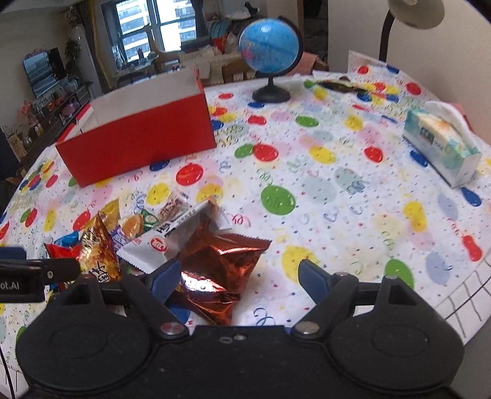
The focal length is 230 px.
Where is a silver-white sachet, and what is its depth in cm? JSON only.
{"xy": [153, 245], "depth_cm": 19.3}
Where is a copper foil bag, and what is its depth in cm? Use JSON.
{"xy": [214, 270], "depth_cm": 18.5}
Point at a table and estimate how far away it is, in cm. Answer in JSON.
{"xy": [352, 196], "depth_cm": 28.5}
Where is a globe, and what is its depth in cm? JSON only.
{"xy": [270, 46], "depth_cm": 38.1}
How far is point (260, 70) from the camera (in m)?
0.449
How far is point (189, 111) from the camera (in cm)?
32.2
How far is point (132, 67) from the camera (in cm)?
272.5
